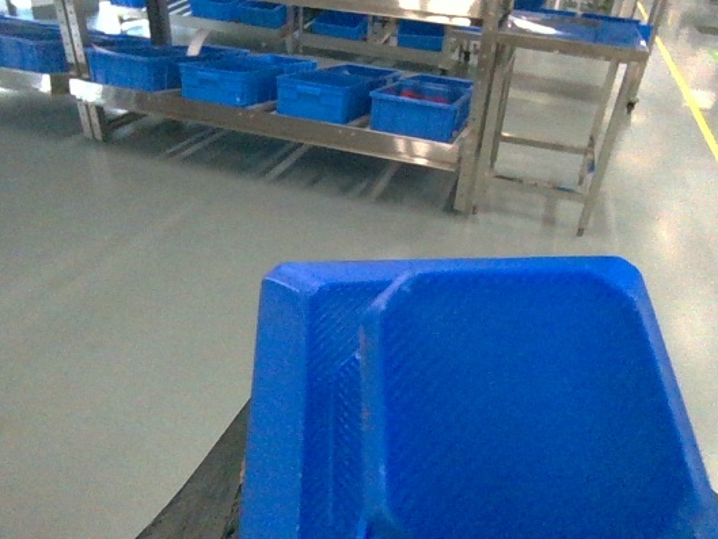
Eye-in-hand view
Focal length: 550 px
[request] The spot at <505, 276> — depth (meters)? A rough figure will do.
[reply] 0.06 meters from the camera.
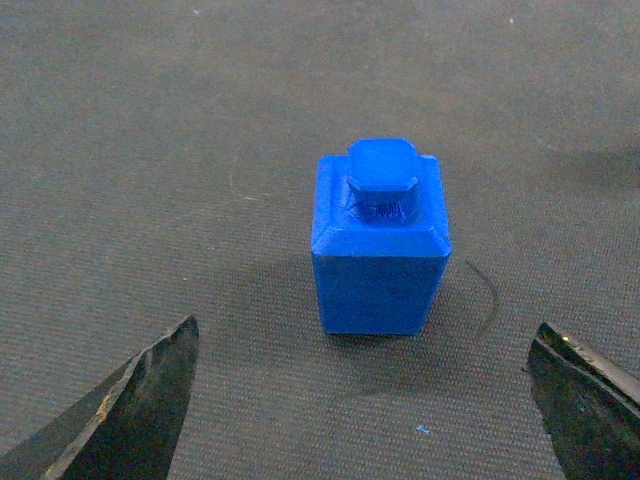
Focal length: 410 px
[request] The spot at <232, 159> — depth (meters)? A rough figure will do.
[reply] 0.26 meters from the camera.
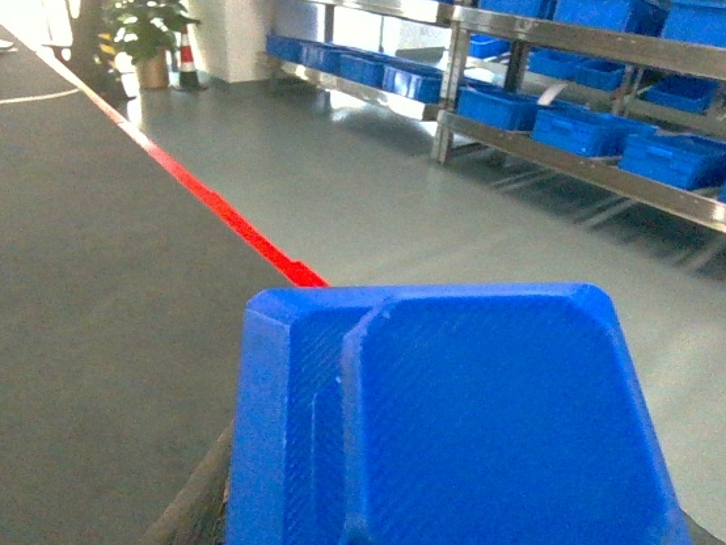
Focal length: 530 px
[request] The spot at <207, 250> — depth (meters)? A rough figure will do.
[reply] 0.73 meters from the camera.
